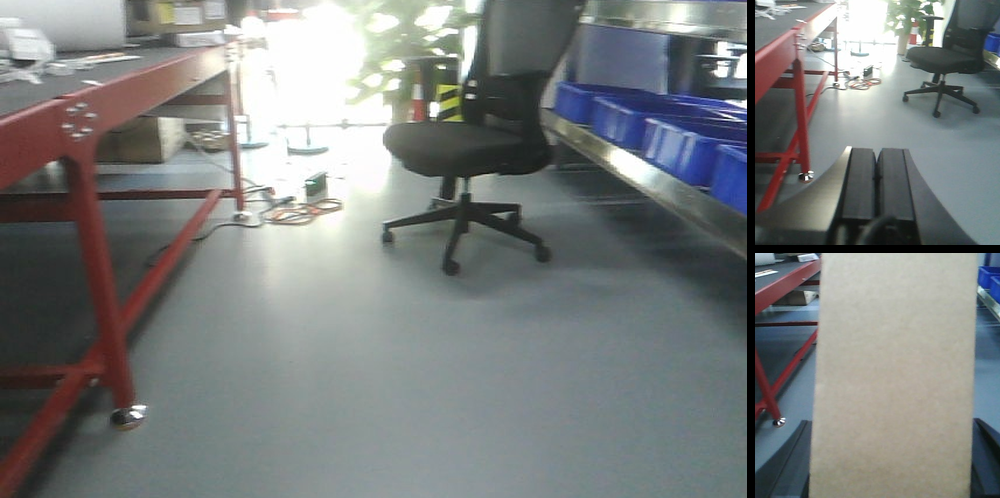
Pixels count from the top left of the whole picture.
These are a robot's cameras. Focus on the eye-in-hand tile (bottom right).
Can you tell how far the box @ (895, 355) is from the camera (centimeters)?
About 7.5 centimeters.
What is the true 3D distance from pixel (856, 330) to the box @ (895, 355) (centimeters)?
About 1.4 centimeters.
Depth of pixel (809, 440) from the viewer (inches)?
About 3.7 inches.
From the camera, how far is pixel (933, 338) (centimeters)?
About 7.4 centimeters.
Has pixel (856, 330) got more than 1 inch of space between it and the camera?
Yes.
